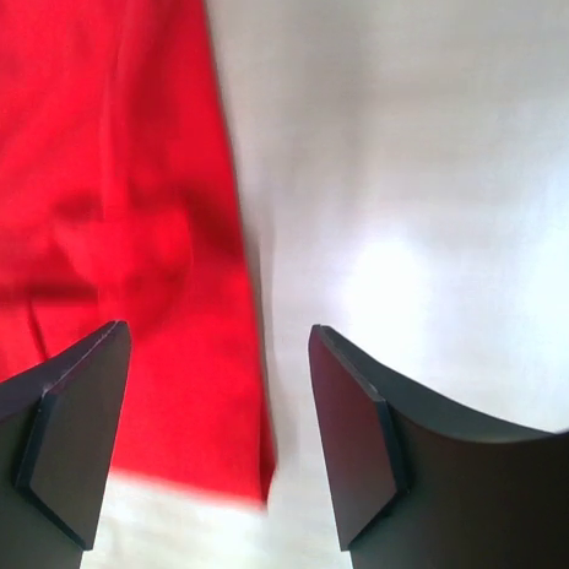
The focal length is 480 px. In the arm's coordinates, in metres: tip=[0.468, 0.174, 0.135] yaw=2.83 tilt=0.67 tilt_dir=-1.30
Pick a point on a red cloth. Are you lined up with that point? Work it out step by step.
Red cloth: pixel (42, 114)
Going straight down, the gripper lands at: (307, 243)
Error right in the image ≈ -0.156 m
Error up in the image ≈ 0.062 m
Image right, in the arm's axes = (cos(yaw), sin(yaw)) = (cos(2.83), sin(2.83)) = (-0.952, 0.307)
Image up, in the arm's axes = (-sin(yaw), cos(yaw)) = (-0.307, -0.952)
Move = error right × image right + error up × image up = -0.156 × (-0.952, 0.307) + 0.062 × (-0.307, -0.952) = (0.129, -0.107) m
New position = tip + move = (0.468, 0.174) + (0.129, -0.107) = (0.597, 0.067) m
Length of the move = √(0.129² + (-0.107)²) = 0.168 m
Lined up (within 0.02 m)? 0.168 ≥ 0.02, so no
